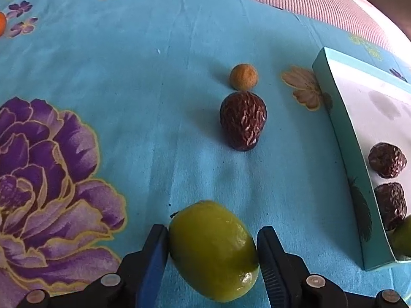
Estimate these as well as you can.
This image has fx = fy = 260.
Input: check: width of the green fruit at column 213, row 250 < 2 centimetres? True or false?
Output: False
Input: distance from the green fruit at column 213, row 250 to the small tan fruit at column 243, row 76?
Output: 16.1 centimetres
Input: In the actual world, the flowered blue cloth at column 104, row 102 is how far from the dark wrinkled date at column 243, row 120?
Output: 10.6 centimetres
Input: Distance from camera: which is greater, the green fruit at column 213, row 250 or the small tan fruit at column 243, row 76?
Output: The small tan fruit
